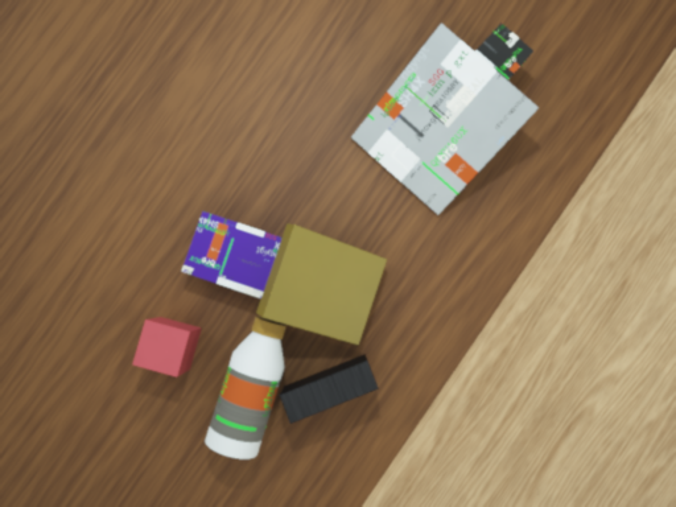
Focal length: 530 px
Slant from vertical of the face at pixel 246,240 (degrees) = 90
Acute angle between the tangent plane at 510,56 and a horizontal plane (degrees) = 0
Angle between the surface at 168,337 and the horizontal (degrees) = 0
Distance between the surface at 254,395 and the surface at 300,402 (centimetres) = 4
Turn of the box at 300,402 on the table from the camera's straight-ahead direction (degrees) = 68
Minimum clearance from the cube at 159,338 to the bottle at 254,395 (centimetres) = 4
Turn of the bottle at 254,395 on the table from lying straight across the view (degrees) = 73
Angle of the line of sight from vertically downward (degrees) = 3
